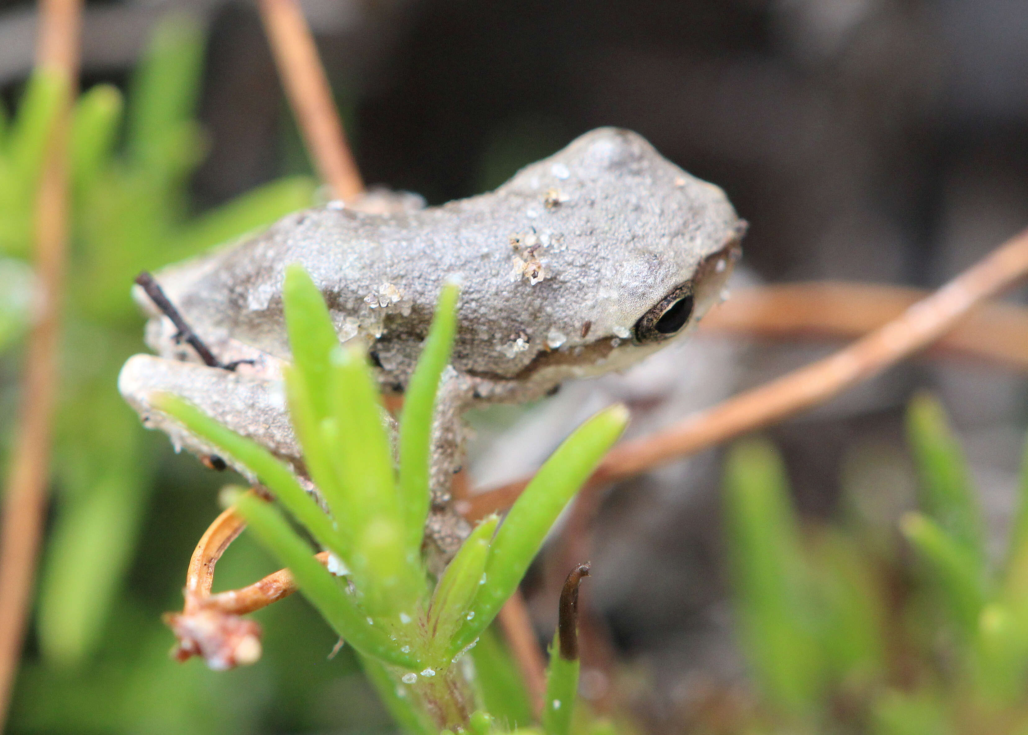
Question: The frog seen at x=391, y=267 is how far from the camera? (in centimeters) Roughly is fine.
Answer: 3 centimeters

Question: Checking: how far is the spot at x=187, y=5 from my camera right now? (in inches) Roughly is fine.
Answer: 2 inches

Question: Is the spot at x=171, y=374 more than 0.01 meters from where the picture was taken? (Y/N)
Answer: Y

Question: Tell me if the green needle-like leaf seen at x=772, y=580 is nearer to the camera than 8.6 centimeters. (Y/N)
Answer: Y

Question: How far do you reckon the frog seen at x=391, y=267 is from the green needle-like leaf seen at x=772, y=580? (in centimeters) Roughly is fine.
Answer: 2 centimeters

